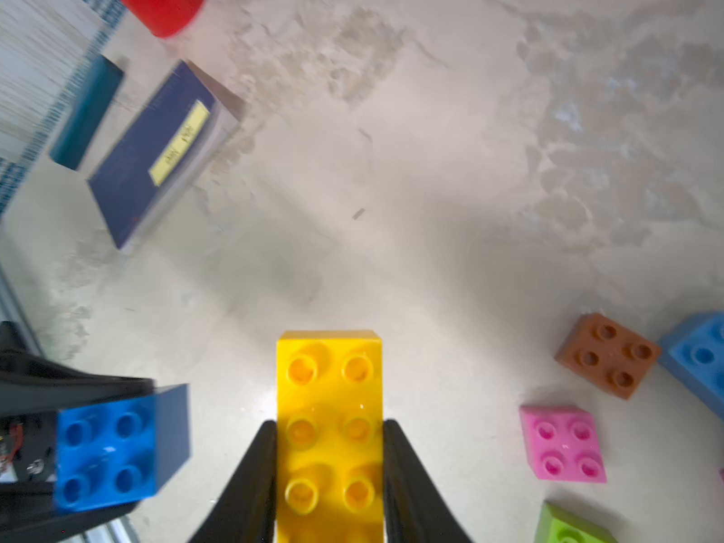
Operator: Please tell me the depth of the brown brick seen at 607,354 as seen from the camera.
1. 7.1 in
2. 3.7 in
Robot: 1
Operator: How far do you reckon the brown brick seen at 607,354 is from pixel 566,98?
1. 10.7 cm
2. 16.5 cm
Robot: 2
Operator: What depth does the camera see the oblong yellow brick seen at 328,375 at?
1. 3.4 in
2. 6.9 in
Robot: 1
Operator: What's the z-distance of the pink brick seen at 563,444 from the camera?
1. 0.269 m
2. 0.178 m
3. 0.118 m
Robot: 2
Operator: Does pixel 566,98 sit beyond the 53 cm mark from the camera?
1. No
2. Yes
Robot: 1
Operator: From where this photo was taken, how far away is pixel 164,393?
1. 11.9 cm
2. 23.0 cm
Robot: 1
